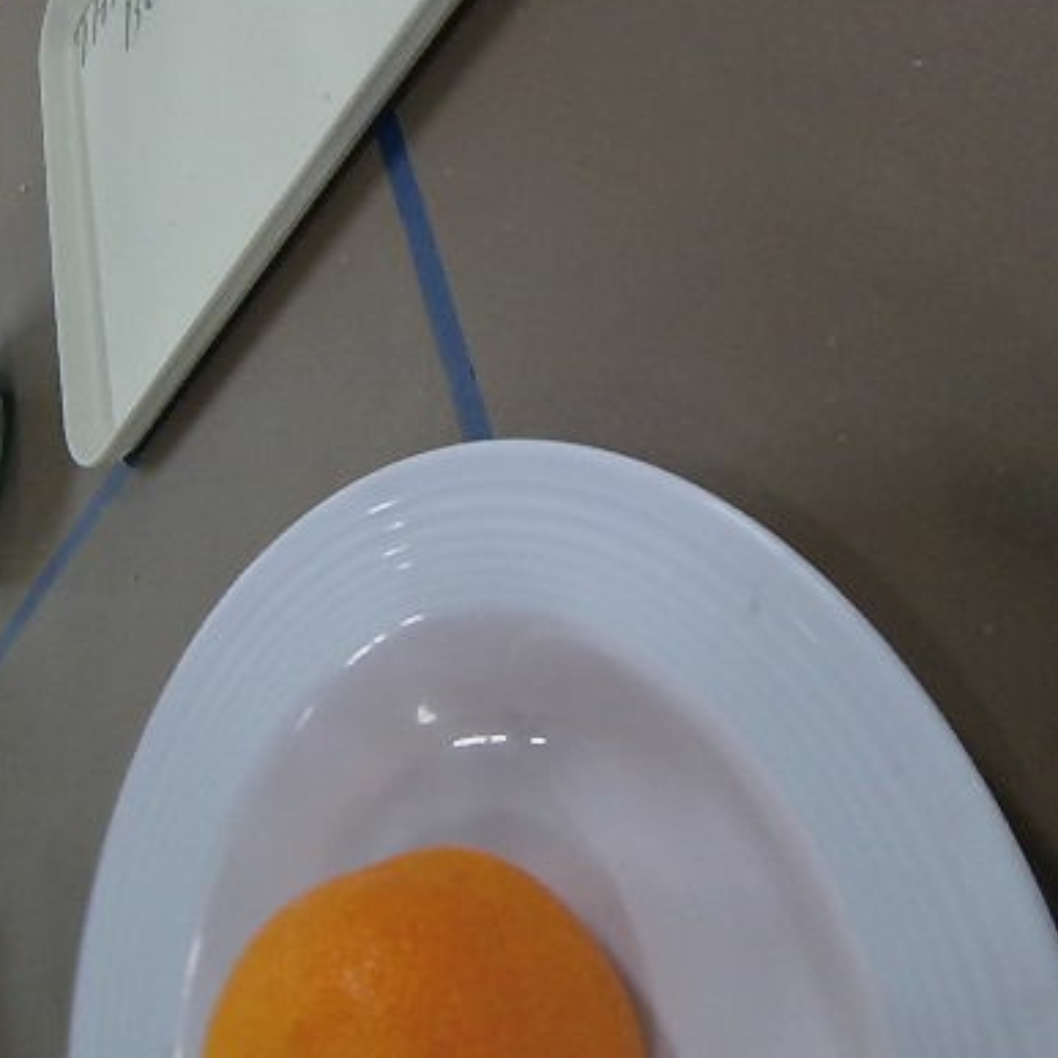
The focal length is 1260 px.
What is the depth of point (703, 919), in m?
0.201
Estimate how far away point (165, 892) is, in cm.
29.1
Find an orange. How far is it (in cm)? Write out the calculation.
Position in the image: (425, 955)
Opposite edges: (244, 952), (602, 952)
Size in pixels = 602 − 244 = 358 px
Real size ≈ 6.2 cm
Distance = focal length × real size / size in pixels = 1260 × 6.2 / 358 = 21.8 cm
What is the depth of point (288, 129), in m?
0.395
